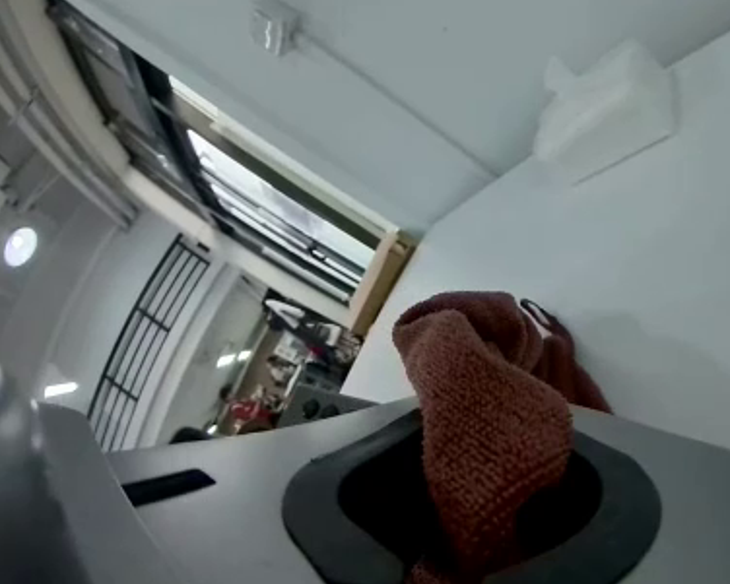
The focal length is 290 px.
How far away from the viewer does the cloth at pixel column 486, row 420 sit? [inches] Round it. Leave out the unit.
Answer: 3
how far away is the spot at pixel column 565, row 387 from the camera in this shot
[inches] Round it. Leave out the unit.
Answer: 4
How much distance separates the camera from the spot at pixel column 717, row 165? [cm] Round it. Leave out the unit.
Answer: 7
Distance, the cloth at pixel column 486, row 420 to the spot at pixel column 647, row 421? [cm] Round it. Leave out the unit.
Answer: 8
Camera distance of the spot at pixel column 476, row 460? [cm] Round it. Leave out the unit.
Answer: 6
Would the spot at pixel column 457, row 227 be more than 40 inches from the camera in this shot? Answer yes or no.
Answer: No.
